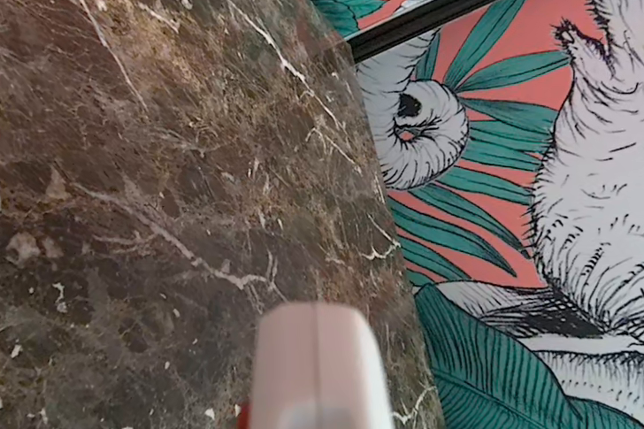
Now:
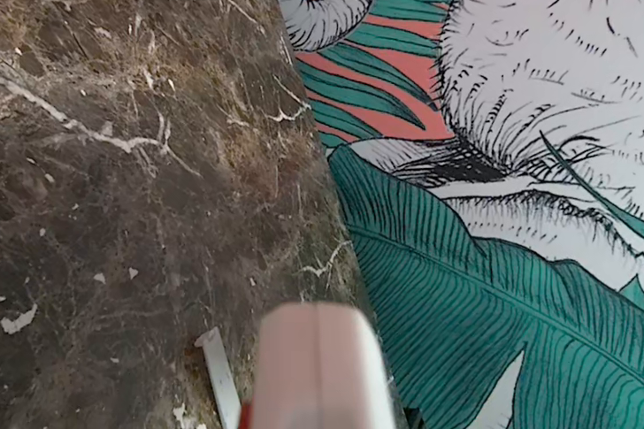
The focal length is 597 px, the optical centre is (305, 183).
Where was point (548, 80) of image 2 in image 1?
out of view
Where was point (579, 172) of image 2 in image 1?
out of view
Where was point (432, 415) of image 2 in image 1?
out of view
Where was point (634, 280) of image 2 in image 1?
out of view
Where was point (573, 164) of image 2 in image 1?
out of view
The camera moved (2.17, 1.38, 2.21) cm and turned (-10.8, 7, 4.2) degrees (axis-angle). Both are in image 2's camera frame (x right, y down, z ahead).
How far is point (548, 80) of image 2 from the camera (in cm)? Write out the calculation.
Same point in image 1: out of view, so can't triangulate
Estimated depth ≈ 77.0 cm
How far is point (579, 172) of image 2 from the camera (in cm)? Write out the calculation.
Same point in image 1: out of view, so can't triangulate
Estimated depth ≈ 75.7 cm
